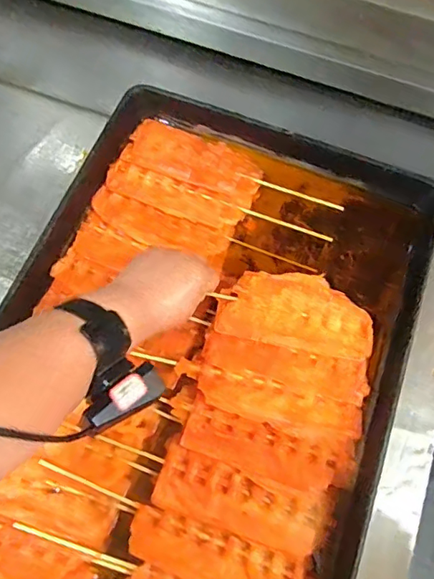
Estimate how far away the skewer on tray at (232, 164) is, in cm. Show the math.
Edge pixels: (129, 137), (343, 209)
True size ~ 27.6 cm
Apparent size = sqrt((343 - 129)**2 + (209 - 137)**2) = 226 px
Focal length ~ 510 px
Depth = focal length * true size / apparent size = 510 * 27.6 / 226 = 62.3 cm
